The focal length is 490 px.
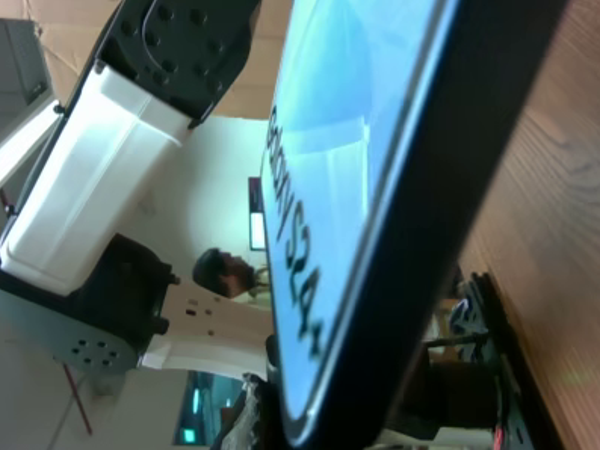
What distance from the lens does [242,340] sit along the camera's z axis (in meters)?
0.400

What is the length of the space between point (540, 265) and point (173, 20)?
1.271 feet

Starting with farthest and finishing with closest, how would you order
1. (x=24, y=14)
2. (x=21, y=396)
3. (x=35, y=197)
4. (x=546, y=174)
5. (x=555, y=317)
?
(x=21, y=396) → (x=24, y=14) → (x=546, y=174) → (x=555, y=317) → (x=35, y=197)

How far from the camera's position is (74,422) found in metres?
4.560

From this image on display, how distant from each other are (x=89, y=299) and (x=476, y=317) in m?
0.397

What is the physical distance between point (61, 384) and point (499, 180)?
15.713 feet

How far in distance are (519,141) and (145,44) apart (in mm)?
415

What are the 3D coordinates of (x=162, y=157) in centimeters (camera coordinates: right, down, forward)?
(-7.5, -3.7, 26.9)

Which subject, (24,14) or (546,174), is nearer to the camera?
(546,174)

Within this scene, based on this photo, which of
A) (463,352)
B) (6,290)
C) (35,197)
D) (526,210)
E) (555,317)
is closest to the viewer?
(35,197)

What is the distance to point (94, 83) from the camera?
24.6 centimetres

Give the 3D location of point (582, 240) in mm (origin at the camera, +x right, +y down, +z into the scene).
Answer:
(226, 13, 388)

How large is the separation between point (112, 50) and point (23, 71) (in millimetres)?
4035

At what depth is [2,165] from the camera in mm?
2871

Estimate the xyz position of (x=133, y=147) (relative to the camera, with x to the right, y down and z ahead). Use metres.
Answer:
(-0.090, -0.042, 0.266)

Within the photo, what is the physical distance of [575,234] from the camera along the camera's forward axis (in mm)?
401

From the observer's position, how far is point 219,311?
15.98 inches

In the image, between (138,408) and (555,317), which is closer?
(555,317)

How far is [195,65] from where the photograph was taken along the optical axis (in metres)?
0.229

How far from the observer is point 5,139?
9.607 ft

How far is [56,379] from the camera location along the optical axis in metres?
4.380

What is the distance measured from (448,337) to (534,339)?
0.140 meters

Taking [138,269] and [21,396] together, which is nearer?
[138,269]
